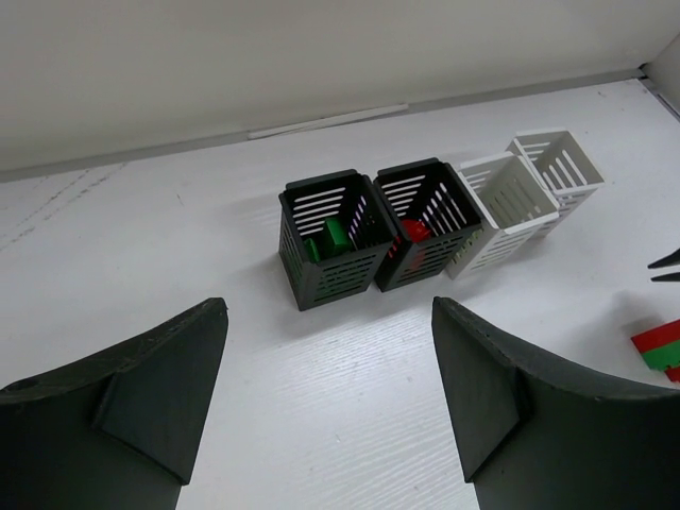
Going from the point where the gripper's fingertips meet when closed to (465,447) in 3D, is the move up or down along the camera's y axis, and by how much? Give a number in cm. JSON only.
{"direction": "down", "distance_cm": 3.4}

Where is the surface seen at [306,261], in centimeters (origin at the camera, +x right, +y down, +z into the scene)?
(-2.9, 0.1, 33.0)

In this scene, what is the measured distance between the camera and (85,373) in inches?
3.23

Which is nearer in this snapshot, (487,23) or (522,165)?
(522,165)

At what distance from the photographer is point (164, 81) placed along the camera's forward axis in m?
0.44

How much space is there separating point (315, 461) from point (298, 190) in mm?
235

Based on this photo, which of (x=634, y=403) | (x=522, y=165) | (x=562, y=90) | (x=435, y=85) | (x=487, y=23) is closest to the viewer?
(x=634, y=403)

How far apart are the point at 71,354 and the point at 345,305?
0.26 meters

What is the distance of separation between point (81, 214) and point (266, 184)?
19.6 centimetres

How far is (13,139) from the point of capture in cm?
43.1

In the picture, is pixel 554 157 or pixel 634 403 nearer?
pixel 634 403

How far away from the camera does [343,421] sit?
14.84 inches

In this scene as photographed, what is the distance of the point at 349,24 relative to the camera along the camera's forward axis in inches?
18.37

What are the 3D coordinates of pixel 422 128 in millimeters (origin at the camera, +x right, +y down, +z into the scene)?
(111, -185, 579)

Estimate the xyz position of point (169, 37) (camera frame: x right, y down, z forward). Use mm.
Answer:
(-170, -218, 402)

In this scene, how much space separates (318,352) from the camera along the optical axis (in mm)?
403

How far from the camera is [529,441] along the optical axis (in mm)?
72

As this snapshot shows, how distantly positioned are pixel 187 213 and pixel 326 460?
11.37 inches

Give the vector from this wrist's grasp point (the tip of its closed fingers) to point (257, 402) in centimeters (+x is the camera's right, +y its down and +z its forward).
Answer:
(-7.1, 11.1, 22.3)

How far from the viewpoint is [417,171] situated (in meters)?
0.40

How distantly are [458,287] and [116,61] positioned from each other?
421mm

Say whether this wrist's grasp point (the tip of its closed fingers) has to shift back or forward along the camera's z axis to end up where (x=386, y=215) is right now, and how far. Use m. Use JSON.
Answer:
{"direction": "forward", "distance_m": 0.212}

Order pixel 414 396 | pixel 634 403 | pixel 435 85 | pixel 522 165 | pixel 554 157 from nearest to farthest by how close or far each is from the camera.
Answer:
pixel 634 403
pixel 414 396
pixel 522 165
pixel 554 157
pixel 435 85

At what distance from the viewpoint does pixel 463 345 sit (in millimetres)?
111

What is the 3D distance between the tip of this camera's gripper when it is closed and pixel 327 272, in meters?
0.20

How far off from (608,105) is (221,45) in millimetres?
621

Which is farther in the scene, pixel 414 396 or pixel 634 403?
pixel 414 396
